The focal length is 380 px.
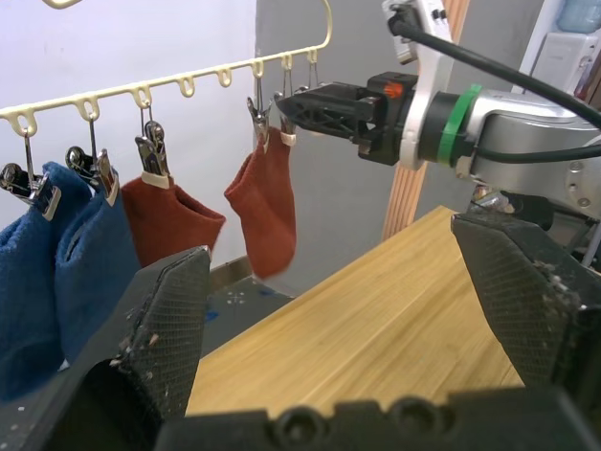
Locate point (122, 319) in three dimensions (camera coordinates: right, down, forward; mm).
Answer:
(-32, 17, 68)

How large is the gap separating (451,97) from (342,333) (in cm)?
26.6

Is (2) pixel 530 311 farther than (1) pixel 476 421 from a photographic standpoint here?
Yes

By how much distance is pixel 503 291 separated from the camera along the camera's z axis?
0.269 feet

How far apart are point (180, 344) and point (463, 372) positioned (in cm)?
39.3

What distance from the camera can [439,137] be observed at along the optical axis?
25.4 cm

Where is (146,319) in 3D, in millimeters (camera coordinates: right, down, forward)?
(-28, 17, 68)

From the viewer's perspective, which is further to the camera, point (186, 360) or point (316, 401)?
point (316, 401)

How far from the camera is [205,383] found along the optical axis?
1.112 ft

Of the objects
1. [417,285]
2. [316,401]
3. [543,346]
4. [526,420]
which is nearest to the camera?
[526,420]

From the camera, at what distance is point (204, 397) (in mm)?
327

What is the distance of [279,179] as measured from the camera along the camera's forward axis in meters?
0.382

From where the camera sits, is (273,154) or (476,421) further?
(273,154)

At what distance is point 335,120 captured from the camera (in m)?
0.285

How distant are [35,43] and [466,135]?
858 millimetres

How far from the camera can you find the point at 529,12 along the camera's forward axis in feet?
2.708

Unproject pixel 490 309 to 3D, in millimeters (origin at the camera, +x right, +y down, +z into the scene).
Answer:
(46, 20, 90)

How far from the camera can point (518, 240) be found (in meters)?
0.079

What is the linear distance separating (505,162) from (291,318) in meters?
0.272

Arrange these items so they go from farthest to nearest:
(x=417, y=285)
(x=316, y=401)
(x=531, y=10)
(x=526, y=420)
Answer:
(x=531, y=10) → (x=417, y=285) → (x=316, y=401) → (x=526, y=420)

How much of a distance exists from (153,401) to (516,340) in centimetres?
7.3

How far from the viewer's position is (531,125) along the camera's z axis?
223mm
